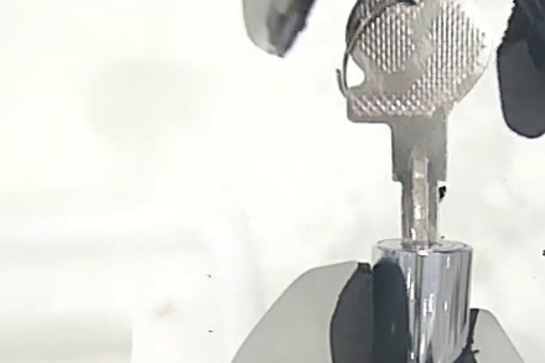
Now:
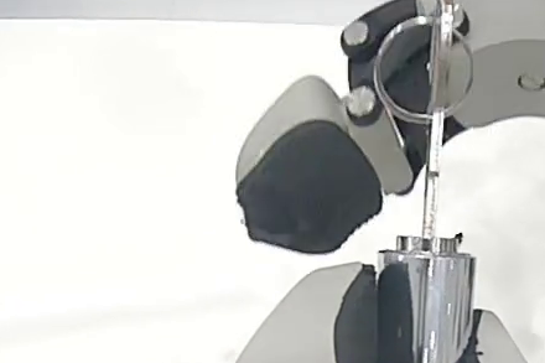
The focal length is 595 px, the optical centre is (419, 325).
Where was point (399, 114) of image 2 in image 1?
moved
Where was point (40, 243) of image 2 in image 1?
out of view
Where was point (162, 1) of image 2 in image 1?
out of view
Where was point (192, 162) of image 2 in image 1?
[143, 78]
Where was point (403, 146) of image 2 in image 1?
moved
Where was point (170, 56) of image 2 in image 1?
out of view
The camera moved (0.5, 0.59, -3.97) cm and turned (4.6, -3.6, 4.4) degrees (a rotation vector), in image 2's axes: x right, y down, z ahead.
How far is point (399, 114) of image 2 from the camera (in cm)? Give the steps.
Match in image 1: it moved, so can't triangulate
Depth by eye ≈ 17.1 cm
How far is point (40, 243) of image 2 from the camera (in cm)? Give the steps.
Match in image 1: out of view, so can't triangulate
Depth by eye ≈ 36.1 cm
